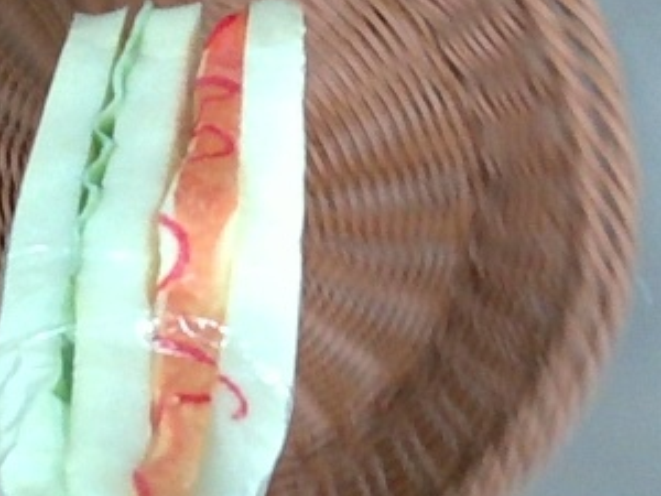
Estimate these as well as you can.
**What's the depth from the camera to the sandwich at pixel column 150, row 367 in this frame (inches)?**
5.2 inches or so.

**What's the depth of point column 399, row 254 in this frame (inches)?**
12.5 inches or so.

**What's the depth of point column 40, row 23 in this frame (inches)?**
11.6 inches or so.

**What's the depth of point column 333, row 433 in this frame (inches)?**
13.3 inches or so.

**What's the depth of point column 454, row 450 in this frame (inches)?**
12.1 inches or so.

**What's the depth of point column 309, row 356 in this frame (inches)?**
13.1 inches or so.

